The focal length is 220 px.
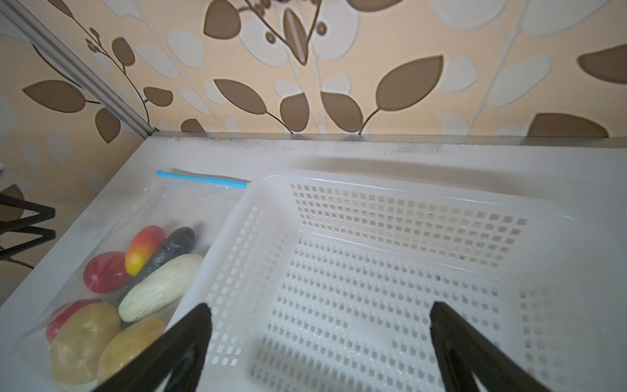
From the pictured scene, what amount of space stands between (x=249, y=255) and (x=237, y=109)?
35.3cm

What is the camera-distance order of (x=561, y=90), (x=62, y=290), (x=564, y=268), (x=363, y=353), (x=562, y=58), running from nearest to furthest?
1. (x=564, y=268)
2. (x=363, y=353)
3. (x=562, y=58)
4. (x=561, y=90)
5. (x=62, y=290)

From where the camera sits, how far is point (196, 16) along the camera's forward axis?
0.36 metres

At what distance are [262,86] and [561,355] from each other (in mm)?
513

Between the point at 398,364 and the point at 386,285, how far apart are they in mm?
75

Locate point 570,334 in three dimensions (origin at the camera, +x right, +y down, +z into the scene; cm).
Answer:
(19.2, 10.4, 17.0)

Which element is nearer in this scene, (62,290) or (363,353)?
(363,353)

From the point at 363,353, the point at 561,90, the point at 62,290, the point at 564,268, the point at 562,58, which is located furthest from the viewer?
the point at 62,290

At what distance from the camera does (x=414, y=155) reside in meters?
0.38

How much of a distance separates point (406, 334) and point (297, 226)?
0.19m

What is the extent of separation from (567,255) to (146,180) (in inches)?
28.84

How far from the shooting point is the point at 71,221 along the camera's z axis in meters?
0.58

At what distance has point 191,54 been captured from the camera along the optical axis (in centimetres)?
42.8

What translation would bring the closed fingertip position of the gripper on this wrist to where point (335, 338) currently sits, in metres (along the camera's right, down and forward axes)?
(0.018, 0.116, 0.171)

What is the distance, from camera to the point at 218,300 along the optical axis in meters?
0.25

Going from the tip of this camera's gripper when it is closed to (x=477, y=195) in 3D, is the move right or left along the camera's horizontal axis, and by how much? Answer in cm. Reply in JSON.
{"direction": "right", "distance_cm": 14.8}

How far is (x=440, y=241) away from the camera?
25.5 centimetres

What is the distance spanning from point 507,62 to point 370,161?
21.7cm

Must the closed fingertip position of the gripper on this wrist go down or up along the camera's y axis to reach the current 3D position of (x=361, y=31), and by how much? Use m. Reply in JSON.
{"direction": "up", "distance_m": 0.262}

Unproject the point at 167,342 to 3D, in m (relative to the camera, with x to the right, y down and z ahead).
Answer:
(-0.048, 0.045, 0.069)

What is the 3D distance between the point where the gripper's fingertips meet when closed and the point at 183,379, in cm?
5.2

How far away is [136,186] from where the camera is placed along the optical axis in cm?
54.0

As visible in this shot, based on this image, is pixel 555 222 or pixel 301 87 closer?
pixel 555 222

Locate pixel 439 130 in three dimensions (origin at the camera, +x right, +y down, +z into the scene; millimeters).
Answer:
(213, -102, 401)

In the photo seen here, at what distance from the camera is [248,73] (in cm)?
42.3

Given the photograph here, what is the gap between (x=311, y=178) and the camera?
0.892 ft
